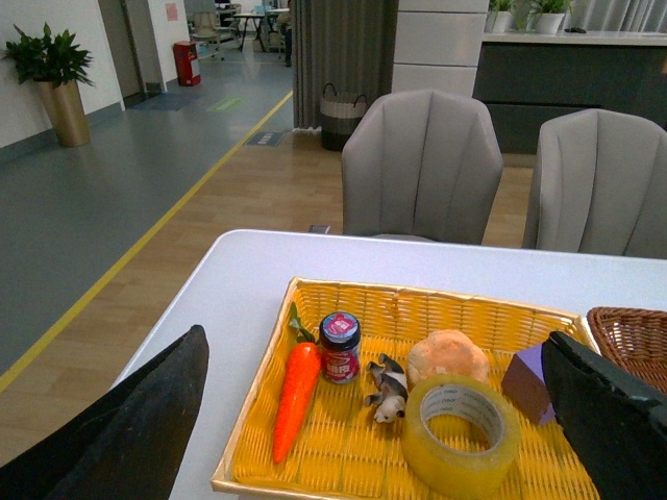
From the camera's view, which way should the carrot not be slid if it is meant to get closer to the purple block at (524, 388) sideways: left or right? left
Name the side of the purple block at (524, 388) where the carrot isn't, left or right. right
